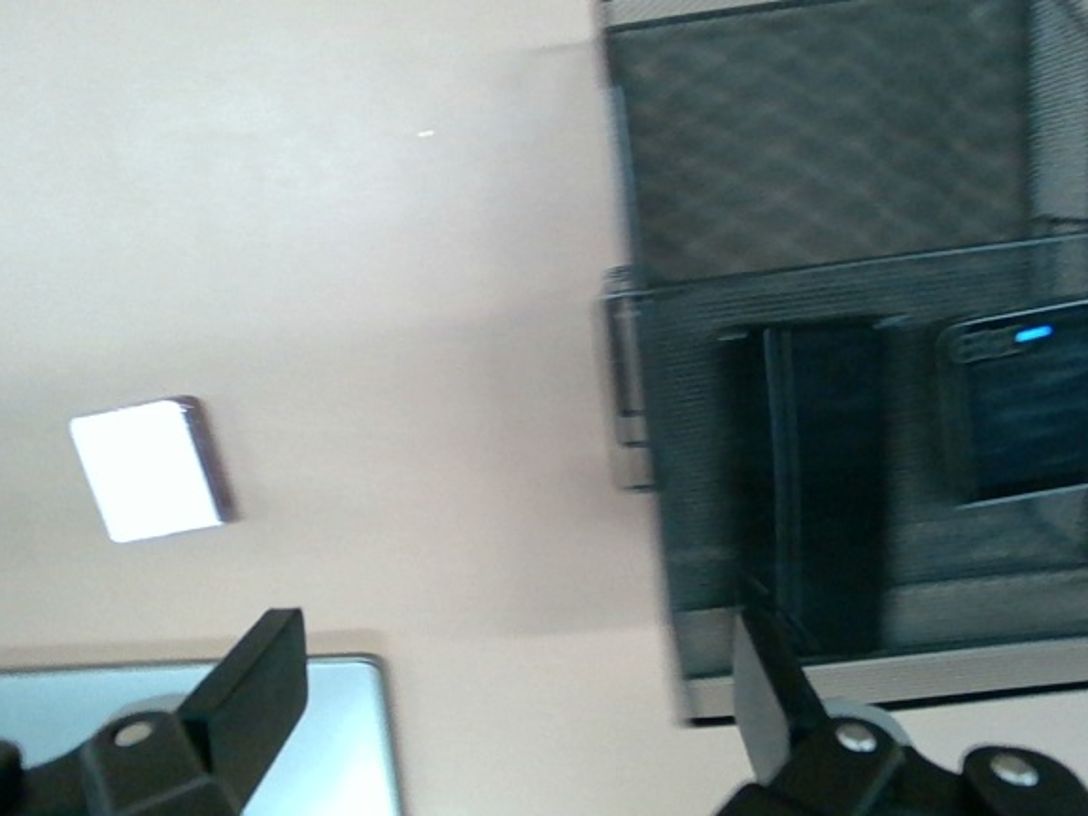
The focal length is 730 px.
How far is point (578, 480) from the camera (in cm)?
46.5
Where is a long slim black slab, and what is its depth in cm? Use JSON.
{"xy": [826, 478], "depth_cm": 33.4}
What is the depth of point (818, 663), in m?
0.342
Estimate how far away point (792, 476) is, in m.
0.335
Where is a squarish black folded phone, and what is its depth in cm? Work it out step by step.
Pixel: (1034, 401)
Edges: (1022, 314), (1046, 490)
Apparent size = sqrt((1046 - 1022)**2 + (490 - 314)**2) = 178 px
Physical size ~ 8.0 cm
Distance from the camera = focal length * physical size / apparent size = 730 * 8.0 / 178 = 32.8 cm
